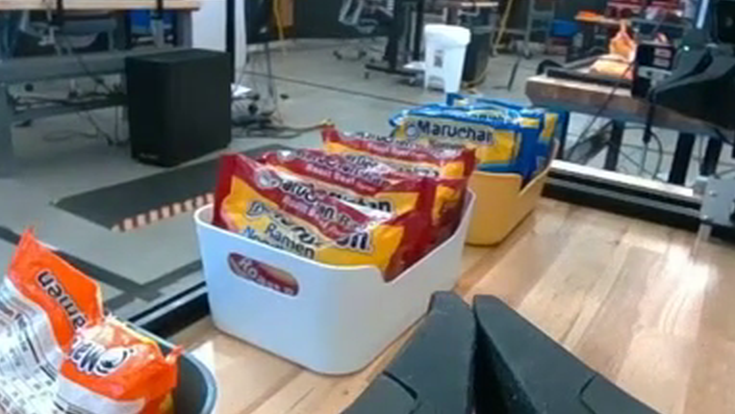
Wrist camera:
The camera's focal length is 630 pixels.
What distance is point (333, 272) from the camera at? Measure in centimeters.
About 36.8 centimeters.
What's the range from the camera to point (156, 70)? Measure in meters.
Looks like 3.495 meters.
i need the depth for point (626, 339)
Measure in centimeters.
Close to 45.8 centimeters.
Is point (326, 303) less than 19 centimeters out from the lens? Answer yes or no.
no
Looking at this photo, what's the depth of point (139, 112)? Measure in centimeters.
Point (139, 112) sits about 363.1 centimeters away.
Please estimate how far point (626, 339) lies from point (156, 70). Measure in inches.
It's about 134.7 inches.
